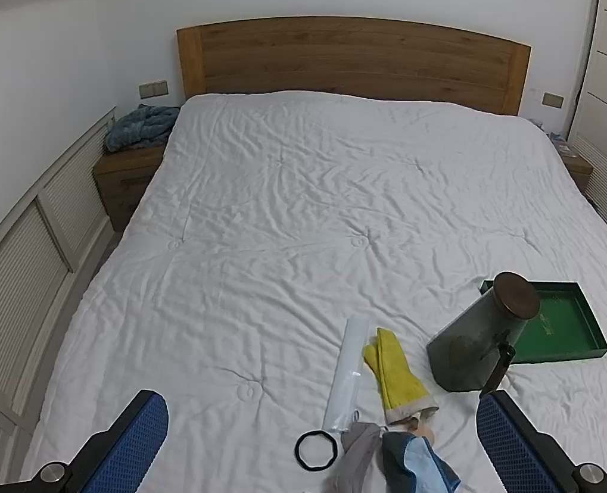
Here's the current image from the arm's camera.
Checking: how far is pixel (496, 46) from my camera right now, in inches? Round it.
56 in.
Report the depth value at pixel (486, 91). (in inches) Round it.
62 in.
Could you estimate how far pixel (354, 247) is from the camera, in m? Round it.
0.81 m.
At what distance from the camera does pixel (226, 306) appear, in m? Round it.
0.67 m.
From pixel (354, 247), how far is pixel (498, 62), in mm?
1428 mm.
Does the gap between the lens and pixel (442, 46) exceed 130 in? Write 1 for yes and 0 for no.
0
